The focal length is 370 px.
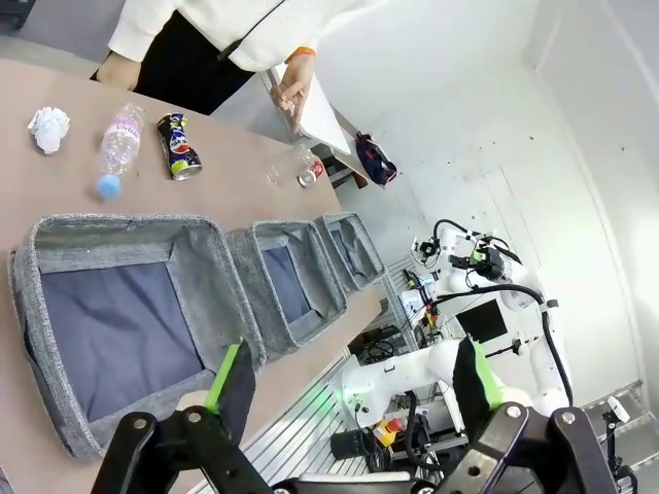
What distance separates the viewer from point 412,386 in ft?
3.409

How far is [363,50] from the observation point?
2.517 m

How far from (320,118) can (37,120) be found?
4.896 ft

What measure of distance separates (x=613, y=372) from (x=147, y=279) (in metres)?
4.383

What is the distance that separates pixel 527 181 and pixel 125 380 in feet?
12.554

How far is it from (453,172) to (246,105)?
2.253 meters

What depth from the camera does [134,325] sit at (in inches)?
15.88

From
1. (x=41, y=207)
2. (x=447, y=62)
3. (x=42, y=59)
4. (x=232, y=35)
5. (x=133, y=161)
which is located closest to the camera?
(x=41, y=207)

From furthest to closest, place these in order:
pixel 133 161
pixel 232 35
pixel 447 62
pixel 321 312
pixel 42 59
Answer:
pixel 447 62 > pixel 42 59 > pixel 321 312 > pixel 232 35 > pixel 133 161

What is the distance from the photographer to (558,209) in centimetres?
327.4

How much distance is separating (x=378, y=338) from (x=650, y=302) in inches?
105.05

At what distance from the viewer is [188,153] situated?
1.845 feet

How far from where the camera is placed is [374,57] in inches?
103.83

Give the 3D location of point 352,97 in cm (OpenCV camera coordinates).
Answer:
(16.5, -141.8, 321.0)

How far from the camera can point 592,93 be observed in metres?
2.370

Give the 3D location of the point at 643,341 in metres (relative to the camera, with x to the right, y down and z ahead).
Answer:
(3.215, 0.925, 2.846)

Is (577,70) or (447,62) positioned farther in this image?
(447,62)

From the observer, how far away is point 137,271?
43.6cm

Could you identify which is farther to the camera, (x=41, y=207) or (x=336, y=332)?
(x=336, y=332)

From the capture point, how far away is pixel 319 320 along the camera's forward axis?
82.5 cm

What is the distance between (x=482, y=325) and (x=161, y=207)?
9.762ft

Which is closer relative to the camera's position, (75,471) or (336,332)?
(75,471)

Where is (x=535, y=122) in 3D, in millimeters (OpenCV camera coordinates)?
(2070, -1332, 3294)
